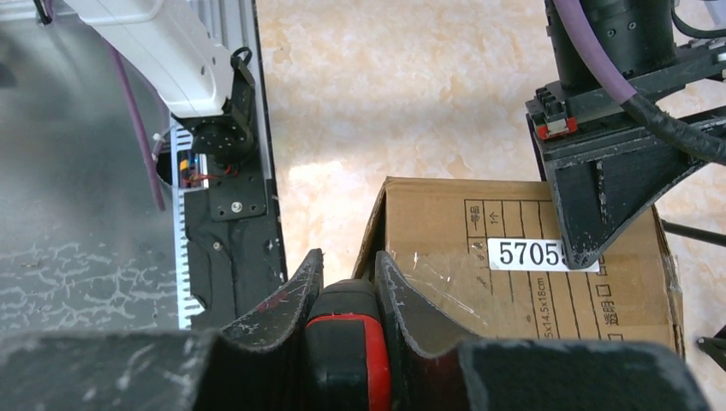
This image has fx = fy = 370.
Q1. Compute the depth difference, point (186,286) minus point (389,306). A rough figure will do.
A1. By about 35cm.

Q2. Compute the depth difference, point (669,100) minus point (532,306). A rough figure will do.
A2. By about 32cm.

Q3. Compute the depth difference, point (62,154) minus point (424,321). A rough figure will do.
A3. By about 41cm.

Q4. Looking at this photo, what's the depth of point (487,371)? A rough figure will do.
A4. About 3cm.

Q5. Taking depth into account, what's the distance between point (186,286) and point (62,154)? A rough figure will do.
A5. Around 25cm.

